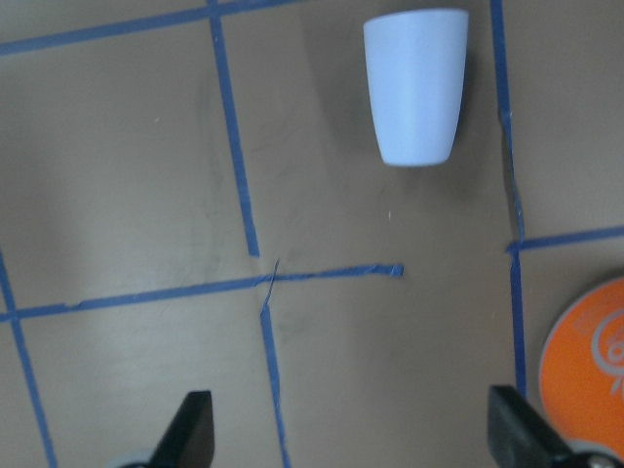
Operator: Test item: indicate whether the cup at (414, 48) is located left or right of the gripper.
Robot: right
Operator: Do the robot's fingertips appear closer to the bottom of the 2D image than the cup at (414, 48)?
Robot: yes
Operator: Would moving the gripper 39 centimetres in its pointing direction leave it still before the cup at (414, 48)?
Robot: no
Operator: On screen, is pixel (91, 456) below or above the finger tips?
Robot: below
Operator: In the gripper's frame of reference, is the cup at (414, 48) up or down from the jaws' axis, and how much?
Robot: 16.9 centimetres up
